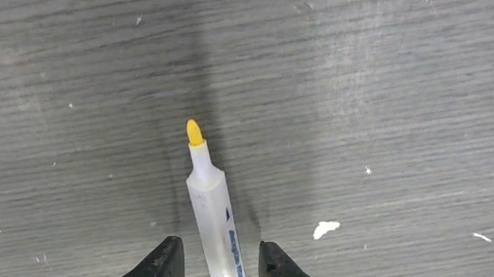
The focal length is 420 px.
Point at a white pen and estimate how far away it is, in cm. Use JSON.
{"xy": [207, 178], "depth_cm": 13.4}
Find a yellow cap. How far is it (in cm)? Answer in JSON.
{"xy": [193, 131], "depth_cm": 12.6}
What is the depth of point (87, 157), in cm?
13.5
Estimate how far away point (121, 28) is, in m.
0.114
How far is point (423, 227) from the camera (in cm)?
16.0
